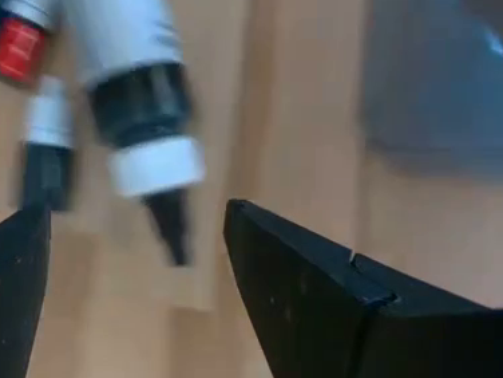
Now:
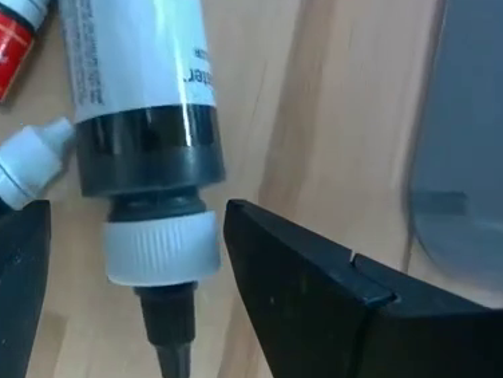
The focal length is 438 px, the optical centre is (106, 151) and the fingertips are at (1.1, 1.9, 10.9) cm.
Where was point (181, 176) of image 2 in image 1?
[160, 112]
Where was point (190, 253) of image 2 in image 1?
[175, 166]
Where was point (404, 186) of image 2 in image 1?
[358, 102]
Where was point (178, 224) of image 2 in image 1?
[163, 147]
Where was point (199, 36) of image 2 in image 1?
[158, 14]
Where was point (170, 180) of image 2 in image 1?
[153, 115]
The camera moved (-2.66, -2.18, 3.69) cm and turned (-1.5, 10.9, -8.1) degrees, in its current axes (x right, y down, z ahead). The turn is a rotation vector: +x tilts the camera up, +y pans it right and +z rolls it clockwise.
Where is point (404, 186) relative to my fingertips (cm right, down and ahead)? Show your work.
Same point in image 1: (358, 102)
Lens distortion: small
With the camera's turn undone = (358, 102) rotated by (1.5, -10.9, 8.1) degrees = (262, 123)
Parallax in x = 262 − 404 = -142 px
Pixels from centre = 262 − 106 = 156 px
Depth = (focal length × move right − pixels from centre × move ahead) ÷ parallax = (438 × (-2.66) − 156 × 3.69) ÷ (-142) = (-1165.08 − 575.64) ÷ (-142) = -1740.72 ÷ (-142) = 12.3 cm
Right of the camera = (x − centre x) × depth ÷ focal length = (404 − 106) × 12.3 ÷ 438 = 8.4 cm
Down from the camera = (y − centre y) × depth ÷ focal length = (186 − 151) × 12.3 ÷ 438 = 1.0 cm
From the fingertips = (right, down, depth) − fingertips = (8.4, 1.0, 12.3) − (1.1, 1.9, 10.9) = (7.3, -0.9, 1.4) cm
Is that point where the fingertips would close? no
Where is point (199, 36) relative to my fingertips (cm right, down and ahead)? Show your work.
Same point in image 1: (158, 14)
Lens distortion: small
With the camera's turn undone = (158, 14) rotated by (1.5, -10.9, 8.1) degrees = (94, 5)
Parallax in x = 94 − 199 = -105 px
Pixels from centre = 94 − 106 = -12 px
Depth = (focal length × move right − pixels from centre × move ahead) ÷ parallax = (438 × (-2.66) − (-12) × 3.69) ÷ (-105) = (-1165.08 − (-44.28)) ÷ (-105) = -1120.8 ÷ (-105) = 10.7 cm
Right of the camera = (x − centre x) × depth ÷ focal length = (199 − 106) × 10.7 ÷ 438 = 2.3 cm
Down from the camera = (y − centre y) × depth ÷ focal length = (36 − 151) × 10.7 ÷ 438 = -2.8 cm
From the fingertips = (right, down, depth) − fingertips = (2.3, -2.8, 10.7) − (1.1, 1.9, 10.9) = (1.2, -4.7, -0.2) cm
Is that point where the fingertips would close? no
